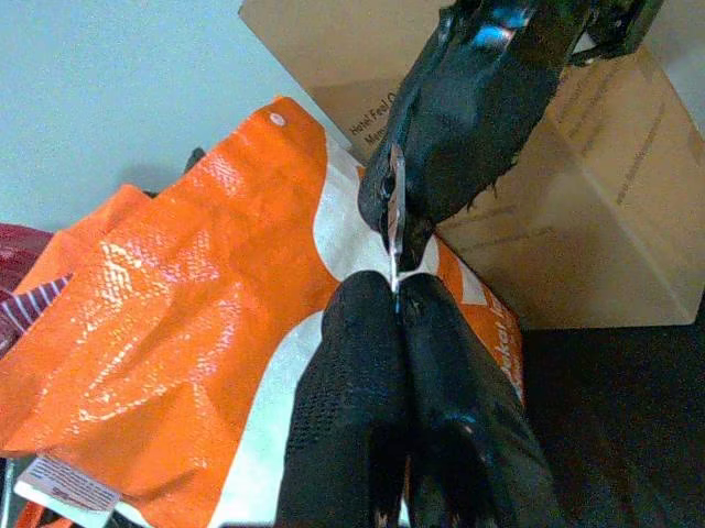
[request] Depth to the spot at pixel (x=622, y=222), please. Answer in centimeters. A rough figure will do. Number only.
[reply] 32
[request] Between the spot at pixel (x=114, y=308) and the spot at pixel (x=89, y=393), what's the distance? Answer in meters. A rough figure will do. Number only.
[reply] 0.04
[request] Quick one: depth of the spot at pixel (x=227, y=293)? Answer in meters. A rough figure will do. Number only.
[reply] 0.25
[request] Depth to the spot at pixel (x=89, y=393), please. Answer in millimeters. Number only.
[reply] 226
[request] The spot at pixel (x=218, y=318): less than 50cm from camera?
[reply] yes
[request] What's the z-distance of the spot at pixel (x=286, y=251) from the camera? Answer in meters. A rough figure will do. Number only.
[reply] 0.28
